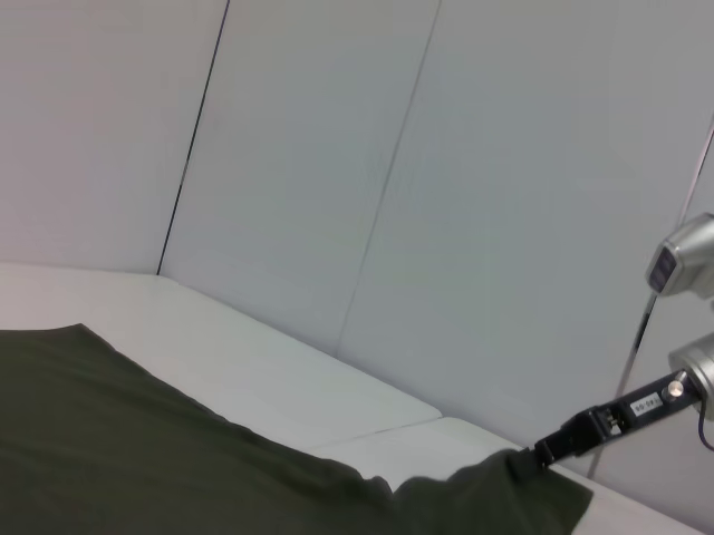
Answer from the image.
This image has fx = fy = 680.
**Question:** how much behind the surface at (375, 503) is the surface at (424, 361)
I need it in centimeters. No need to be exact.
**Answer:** My estimate is 37 centimetres.

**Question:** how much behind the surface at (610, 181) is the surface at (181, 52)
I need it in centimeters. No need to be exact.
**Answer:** My estimate is 28 centimetres.

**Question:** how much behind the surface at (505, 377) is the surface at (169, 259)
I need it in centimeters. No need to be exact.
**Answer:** My estimate is 31 centimetres.

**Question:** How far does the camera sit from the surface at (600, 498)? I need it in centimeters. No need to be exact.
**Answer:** Its depth is about 69 centimetres.

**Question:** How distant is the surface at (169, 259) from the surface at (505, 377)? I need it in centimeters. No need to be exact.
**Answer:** About 59 centimetres.

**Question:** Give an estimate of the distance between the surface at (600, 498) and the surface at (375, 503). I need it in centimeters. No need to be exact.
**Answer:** Close to 30 centimetres.

